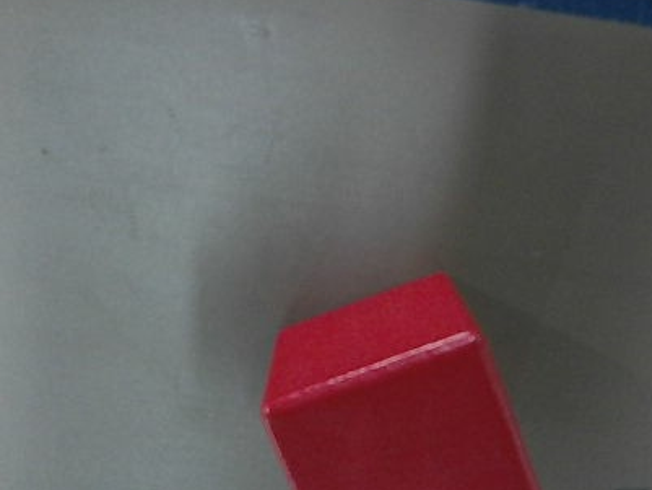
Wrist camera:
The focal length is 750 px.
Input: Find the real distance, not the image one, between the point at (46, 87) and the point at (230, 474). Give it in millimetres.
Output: 116 millimetres
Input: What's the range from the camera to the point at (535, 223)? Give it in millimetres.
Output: 196 millimetres
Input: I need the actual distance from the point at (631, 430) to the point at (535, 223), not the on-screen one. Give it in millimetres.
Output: 65 millimetres
